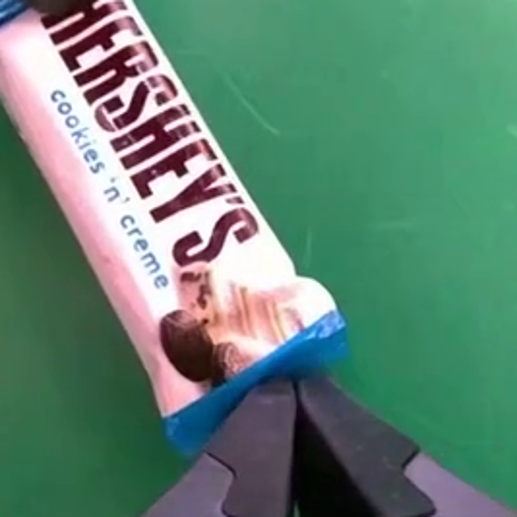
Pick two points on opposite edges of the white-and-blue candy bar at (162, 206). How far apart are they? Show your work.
Physical size ≈ 6.8 cm
Endpoints: (59, 14), (258, 382)
Apparent size = √((258 - 59)² + (382 - 14)²) = 418 px
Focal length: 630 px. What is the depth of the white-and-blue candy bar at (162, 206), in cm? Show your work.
Distance from the camera = focal length × physical size / apparent size = 630 × 6.8 / 418 = 10.2 cm
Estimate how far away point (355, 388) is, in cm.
10.6
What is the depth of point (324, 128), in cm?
10.7
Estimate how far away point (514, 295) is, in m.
0.107
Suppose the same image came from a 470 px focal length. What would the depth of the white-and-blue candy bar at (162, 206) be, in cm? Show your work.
Distance from the camera = focal length × physical size / apparent size = 470 × 6.8 / 418 = 7.6 cm
